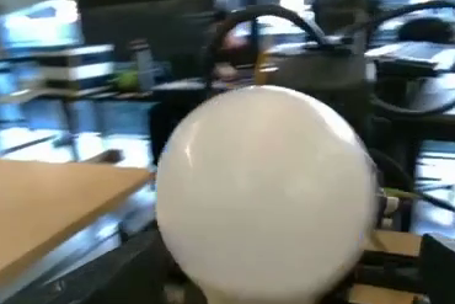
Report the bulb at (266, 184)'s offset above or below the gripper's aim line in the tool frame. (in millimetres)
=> up: 20
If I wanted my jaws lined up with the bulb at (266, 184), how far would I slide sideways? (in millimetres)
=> left: 6
